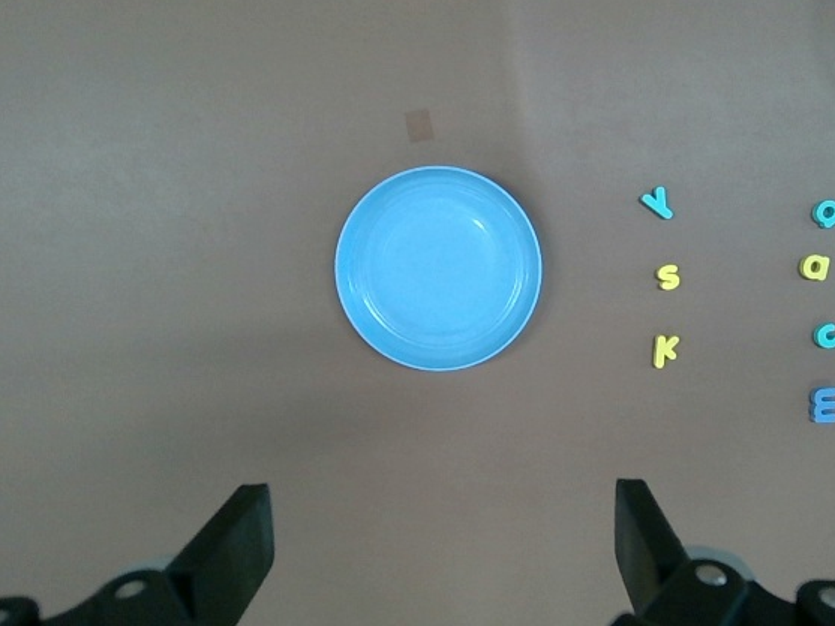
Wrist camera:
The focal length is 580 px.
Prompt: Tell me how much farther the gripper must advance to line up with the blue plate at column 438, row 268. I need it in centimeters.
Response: 41.4

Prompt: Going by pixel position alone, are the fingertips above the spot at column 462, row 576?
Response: yes

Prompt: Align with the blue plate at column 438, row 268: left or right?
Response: left

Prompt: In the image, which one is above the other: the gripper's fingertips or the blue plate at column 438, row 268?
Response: the blue plate at column 438, row 268

